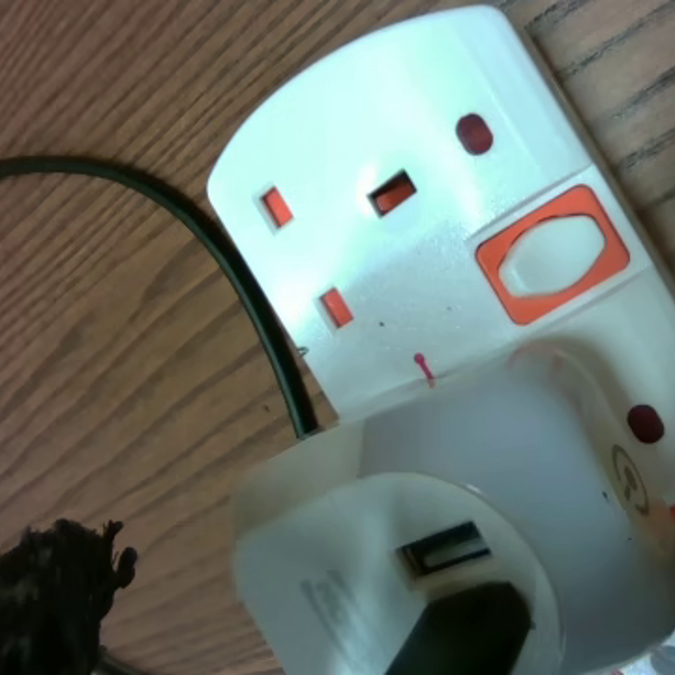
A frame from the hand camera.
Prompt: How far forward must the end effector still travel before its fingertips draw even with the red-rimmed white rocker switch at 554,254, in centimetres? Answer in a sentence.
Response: Looking down the gripper's axis, the fingertips are behind the red-rimmed white rocker switch at 554,254 by 2.4 cm.

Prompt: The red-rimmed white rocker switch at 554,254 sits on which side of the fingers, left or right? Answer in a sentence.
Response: To bring the tool in line with the red-rimmed white rocker switch at 554,254, nudge it right.

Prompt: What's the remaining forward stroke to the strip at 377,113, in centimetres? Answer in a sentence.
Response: Only counting the approach direction, the strip at 377,113 is forward of the fingertip plane by 3.6 cm.

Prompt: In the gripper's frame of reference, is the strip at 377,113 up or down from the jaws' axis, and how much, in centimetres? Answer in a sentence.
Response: In the tool frame, the vertical correction needed to align with the strip at 377,113 is 6.3 cm up.

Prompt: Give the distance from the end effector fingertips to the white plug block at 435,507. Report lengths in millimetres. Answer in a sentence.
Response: The gap between the jaw tips and the white plug block at 435,507 is about 22 mm.

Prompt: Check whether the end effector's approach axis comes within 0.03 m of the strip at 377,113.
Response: no

